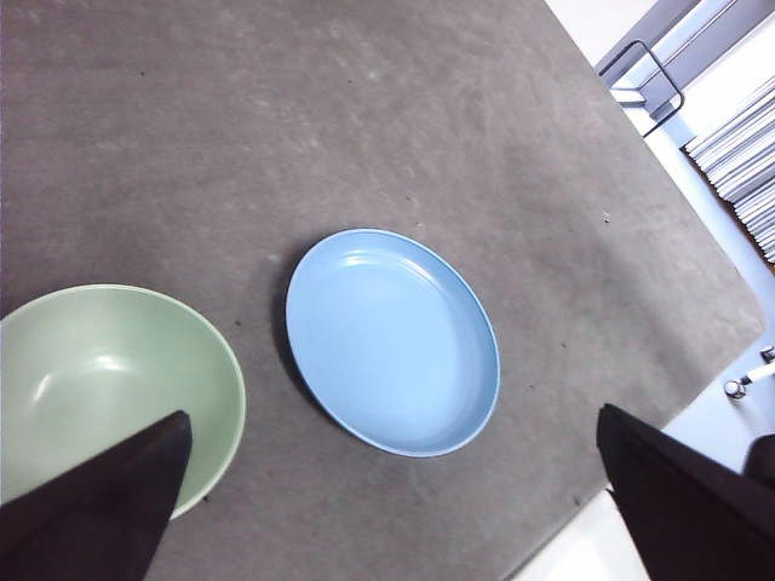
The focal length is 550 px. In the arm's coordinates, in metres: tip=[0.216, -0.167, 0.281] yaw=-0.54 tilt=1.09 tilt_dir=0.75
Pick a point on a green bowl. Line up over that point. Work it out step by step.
Green bowl: at (103, 375)
Going straight down, the gripper lands: below the image
Offset right in the image ≈ -0.076 m
Offset up in the image ≈ 0.117 m
Image right, in the arm's axes = (cos(yaw), sin(yaw)) = (cos(-0.54), sin(-0.54)) = (0.858, -0.514)
Image up, in the arm's axes = (-sin(yaw), cos(yaw)) = (0.514, 0.858)
Move = offset right × image right + offset up × image up = -0.076 × (0.858, -0.514) + 0.117 × (0.514, 0.858) = (-0.005, 0.139) m
Target = tip + move = (0.216, -0.167) + (-0.005, 0.139) = (0.211, -0.028) m
Length of the move = √((-0.005)² + 0.139²) = 0.139 m
Already lined up (within 0.02 m)? 0.139 ≥ 0.02, so no
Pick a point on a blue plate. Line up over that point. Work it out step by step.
Blue plate: at (390, 341)
Going straight down, the gripper lands: below the image
Offset right in the image ≈ 0.124 m
Offset up in the image ≈ 0.200 m
Image right, in the arm's axes = (cos(yaw), sin(yaw)) = (cos(-0.54), sin(-0.54)) = (0.858, -0.514)
Image up, in the arm's axes = (-sin(yaw), cos(yaw)) = (0.514, 0.858)
Move = offset right × image right + offset up × image up = 0.124 × (0.858, -0.514) + 0.200 × (0.514, 0.858) = (0.209, 0.108) m
Target = tip + move = (0.216, -0.167) + (0.209, 0.108) = (0.425, -0.059) m
Length of the move = √(0.209² + 0.108²) = 0.235 m
Already lined up (within 0.02 m)? 0.235 ≥ 0.02, so no
